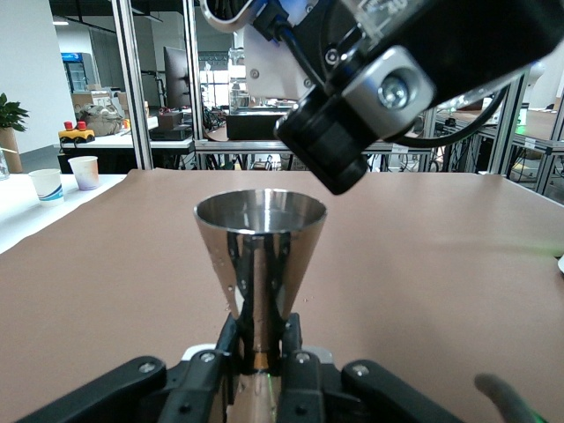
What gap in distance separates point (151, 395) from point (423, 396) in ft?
0.271

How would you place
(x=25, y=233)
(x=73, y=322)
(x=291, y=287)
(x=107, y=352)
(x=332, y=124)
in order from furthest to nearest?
(x=25, y=233), (x=73, y=322), (x=107, y=352), (x=332, y=124), (x=291, y=287)

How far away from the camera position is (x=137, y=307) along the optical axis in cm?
46.4

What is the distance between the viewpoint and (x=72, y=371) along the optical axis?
0.361 metres

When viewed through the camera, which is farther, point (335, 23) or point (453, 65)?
point (335, 23)

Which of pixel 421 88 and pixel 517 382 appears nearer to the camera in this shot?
pixel 421 88

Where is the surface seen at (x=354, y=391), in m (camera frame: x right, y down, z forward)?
(0.022, 0.055, 0.105)

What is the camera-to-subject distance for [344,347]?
0.395 m

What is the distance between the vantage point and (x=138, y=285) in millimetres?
513

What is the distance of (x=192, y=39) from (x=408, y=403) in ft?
5.683

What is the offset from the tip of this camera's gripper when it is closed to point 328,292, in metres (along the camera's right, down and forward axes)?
(0.074, 0.050, 0.334)

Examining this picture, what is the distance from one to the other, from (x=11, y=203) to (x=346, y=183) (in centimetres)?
101.0

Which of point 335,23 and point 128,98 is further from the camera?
point 128,98

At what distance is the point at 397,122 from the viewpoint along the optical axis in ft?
0.505

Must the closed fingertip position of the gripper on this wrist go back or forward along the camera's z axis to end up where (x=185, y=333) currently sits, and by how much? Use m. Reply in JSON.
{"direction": "forward", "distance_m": 0.252}

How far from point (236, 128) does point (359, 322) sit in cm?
141.7

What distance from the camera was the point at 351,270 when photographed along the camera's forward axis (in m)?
0.557

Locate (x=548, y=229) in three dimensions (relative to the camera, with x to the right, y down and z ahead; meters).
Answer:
(0.546, 0.030, 0.699)

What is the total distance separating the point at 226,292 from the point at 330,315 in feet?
1.169

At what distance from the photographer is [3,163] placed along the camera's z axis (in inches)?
43.42

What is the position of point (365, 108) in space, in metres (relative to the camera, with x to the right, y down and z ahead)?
(0.037, -0.049, 0.156)

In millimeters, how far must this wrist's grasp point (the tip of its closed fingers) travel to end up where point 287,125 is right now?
109

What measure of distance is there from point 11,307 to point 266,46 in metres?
0.492

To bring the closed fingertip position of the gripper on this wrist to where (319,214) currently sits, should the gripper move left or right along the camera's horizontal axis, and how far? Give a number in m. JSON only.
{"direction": "right", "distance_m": 0.023}

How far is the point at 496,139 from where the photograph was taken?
1.085 m

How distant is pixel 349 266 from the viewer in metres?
0.566

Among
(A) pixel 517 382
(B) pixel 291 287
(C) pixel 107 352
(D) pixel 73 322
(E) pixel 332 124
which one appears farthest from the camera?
(D) pixel 73 322
